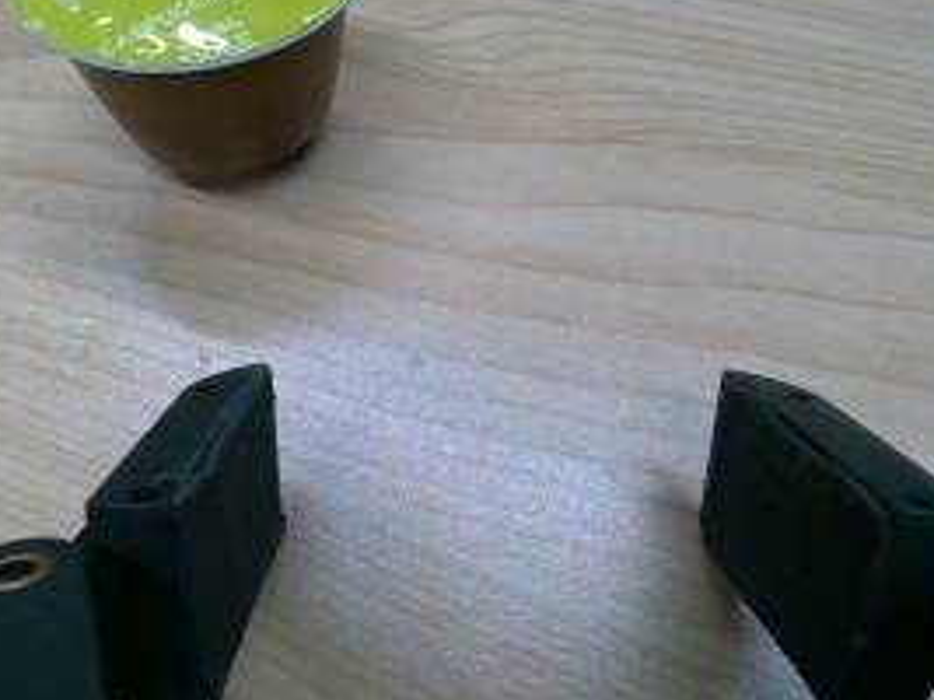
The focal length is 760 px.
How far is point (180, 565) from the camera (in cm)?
6.3
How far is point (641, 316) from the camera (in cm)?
12.5
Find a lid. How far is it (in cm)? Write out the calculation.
Position in the image: (127, 22)
Endpoints: (26, 26), (316, 26)
Apparent span = 316 - 26 = 290 px
True span ≈ 4.1 cm
Depth = focal length * true span / apparent span = 760 * 4.1 / 290 = 10.7 cm
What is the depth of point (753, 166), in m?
0.141
